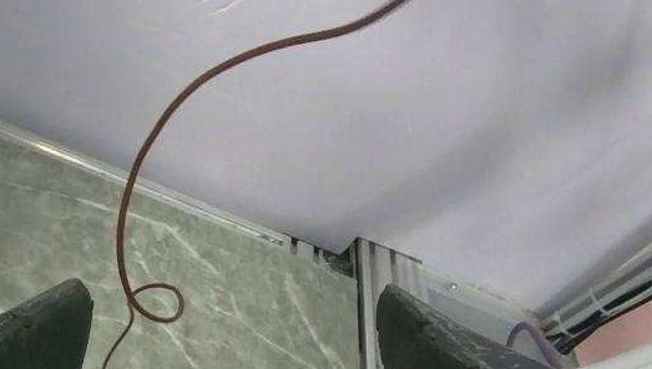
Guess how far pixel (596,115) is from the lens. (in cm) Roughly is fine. 57 centimetres
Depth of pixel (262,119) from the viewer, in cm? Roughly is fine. 56 centimetres
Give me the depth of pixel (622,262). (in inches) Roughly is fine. 27 inches
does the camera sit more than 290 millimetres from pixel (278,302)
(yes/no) yes
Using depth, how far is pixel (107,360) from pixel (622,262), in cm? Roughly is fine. 61 centimetres
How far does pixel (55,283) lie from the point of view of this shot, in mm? 415 millimetres
